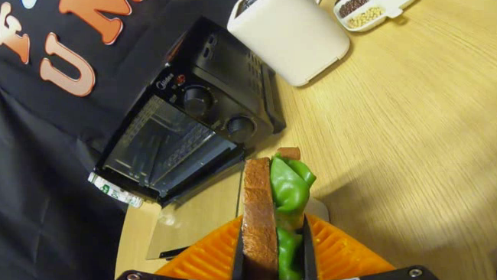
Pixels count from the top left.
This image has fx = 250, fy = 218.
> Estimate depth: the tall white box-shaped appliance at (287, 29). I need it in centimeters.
28.2cm.
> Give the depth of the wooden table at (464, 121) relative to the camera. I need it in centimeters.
15.6cm.
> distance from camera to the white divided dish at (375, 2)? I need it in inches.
11.7in.
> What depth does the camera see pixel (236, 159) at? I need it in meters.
0.348m.
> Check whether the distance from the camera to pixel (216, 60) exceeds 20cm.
Yep.
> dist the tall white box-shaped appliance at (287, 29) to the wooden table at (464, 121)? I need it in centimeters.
23.6cm.
